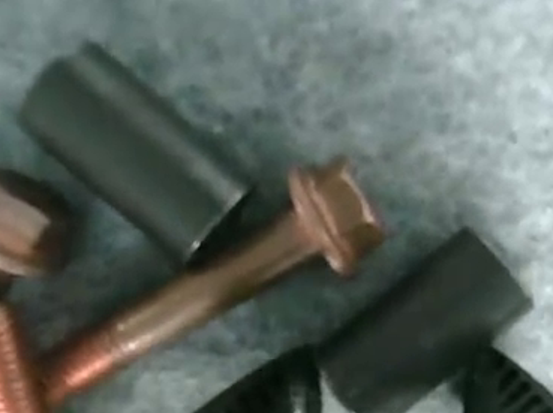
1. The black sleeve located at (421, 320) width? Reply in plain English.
About 1.9 cm.
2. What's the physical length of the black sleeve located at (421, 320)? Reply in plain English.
Roughly 3.5 cm at its longest.
